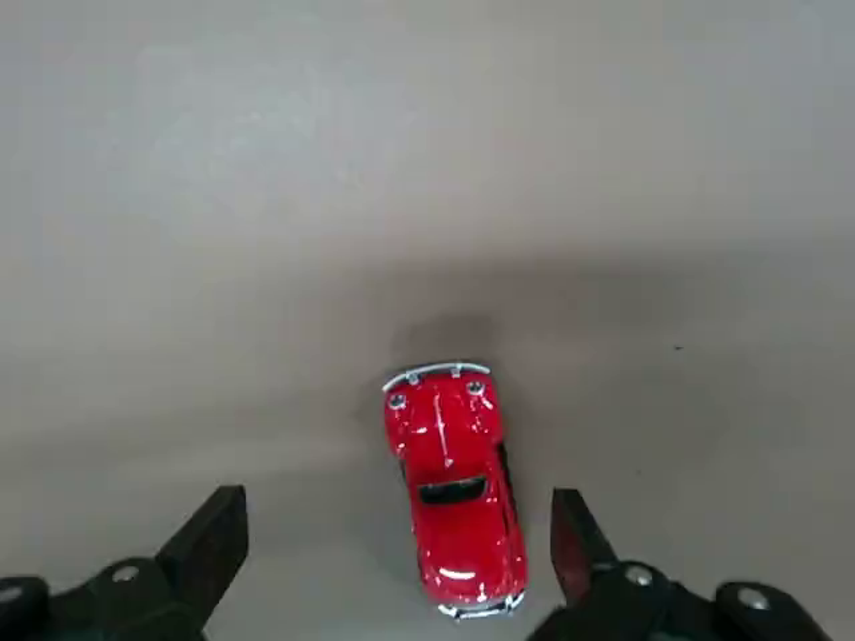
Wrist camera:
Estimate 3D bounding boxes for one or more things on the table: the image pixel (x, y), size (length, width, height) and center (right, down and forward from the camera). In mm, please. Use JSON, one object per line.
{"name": "red toy car", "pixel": [442, 422], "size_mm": [108, 43, 33], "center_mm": [14, 71, 211]}

